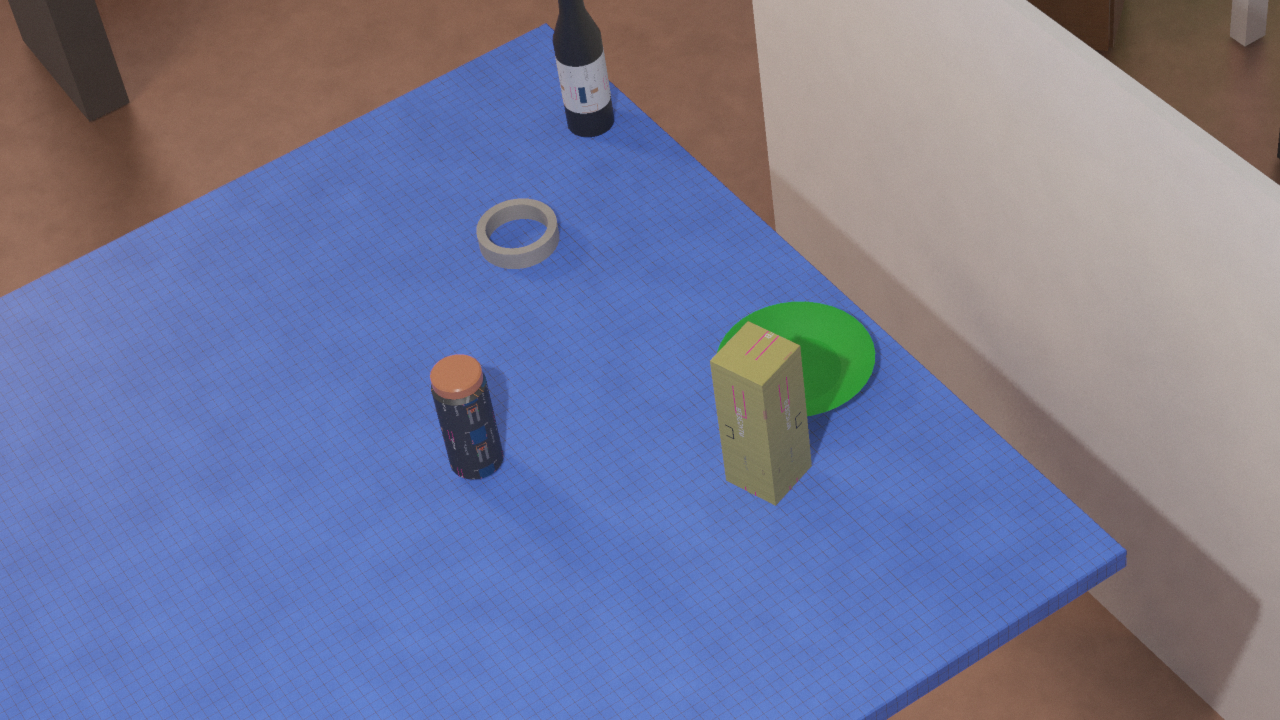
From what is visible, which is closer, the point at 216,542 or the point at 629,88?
the point at 216,542

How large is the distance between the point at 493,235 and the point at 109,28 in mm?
1877

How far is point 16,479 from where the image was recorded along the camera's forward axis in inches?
111.20

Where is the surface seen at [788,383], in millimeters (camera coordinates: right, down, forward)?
(154, 24, 2578)

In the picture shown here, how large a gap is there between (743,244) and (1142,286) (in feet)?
1.56

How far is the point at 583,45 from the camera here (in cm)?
301.6

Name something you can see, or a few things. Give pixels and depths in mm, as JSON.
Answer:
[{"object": "box", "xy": [761, 412], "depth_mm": 2566}]

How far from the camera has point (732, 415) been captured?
2606 mm

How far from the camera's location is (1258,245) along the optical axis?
8.868 ft

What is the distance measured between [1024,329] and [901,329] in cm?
35.4

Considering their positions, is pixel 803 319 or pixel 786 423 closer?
pixel 786 423

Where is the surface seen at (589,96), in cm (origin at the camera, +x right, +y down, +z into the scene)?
(-6.2, -32.5, 307.0)

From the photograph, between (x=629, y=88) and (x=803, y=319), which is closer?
(x=803, y=319)

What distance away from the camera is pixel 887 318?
11.891ft

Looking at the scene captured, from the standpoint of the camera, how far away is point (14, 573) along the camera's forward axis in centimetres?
272.7

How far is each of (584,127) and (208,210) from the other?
1.576ft

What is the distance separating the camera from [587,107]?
3.08 meters

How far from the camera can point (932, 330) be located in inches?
138.32
